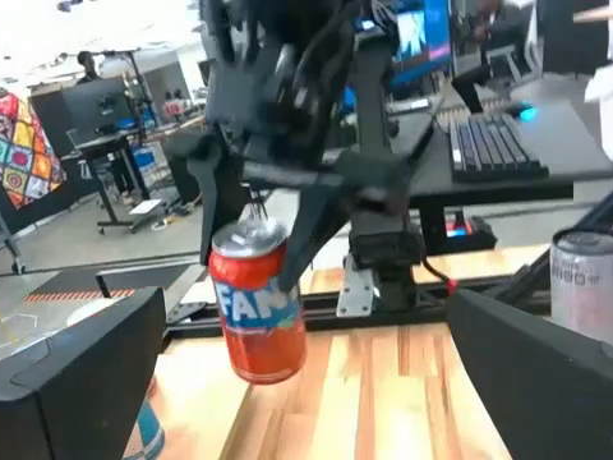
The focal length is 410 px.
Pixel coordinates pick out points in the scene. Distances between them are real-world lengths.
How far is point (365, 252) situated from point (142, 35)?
5.67 metres

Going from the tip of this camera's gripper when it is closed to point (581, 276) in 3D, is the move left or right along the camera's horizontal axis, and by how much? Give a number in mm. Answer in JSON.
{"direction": "right", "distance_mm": 235}

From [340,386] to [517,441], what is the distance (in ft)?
1.43

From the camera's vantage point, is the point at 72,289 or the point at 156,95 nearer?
the point at 72,289

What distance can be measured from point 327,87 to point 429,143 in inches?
34.41

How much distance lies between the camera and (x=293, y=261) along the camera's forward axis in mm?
276

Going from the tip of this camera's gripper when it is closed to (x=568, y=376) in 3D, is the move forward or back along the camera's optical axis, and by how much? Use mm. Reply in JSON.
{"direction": "back", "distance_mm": 37}

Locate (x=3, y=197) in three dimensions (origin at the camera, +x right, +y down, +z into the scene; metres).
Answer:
(-3.741, -0.404, 4.755)

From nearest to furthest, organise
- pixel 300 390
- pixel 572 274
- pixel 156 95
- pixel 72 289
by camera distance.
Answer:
pixel 572 274, pixel 300 390, pixel 72 289, pixel 156 95

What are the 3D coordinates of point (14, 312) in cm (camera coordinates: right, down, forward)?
(-223.9, 63.2, 295.9)

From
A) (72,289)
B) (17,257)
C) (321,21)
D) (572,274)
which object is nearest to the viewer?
(321,21)

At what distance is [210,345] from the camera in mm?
624

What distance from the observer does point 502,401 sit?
0.293 ft

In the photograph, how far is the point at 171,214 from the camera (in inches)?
171.29

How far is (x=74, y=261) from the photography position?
145.32 inches

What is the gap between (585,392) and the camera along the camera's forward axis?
70 mm

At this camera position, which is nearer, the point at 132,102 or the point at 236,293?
the point at 236,293

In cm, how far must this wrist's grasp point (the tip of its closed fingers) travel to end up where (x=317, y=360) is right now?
46.2

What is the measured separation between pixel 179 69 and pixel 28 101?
2013mm

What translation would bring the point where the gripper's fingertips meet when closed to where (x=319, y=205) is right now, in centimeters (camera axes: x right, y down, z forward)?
(0.8, -3.6, 15.9)

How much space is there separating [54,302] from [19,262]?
1203 mm

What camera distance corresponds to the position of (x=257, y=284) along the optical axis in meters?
0.28

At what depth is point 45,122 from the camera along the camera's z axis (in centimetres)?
516.0

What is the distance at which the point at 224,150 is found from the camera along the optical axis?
12.25 inches

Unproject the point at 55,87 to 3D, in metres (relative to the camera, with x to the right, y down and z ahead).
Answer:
(-3.214, -1.826, 5.009)

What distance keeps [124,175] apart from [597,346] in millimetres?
4933

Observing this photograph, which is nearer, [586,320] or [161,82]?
[586,320]
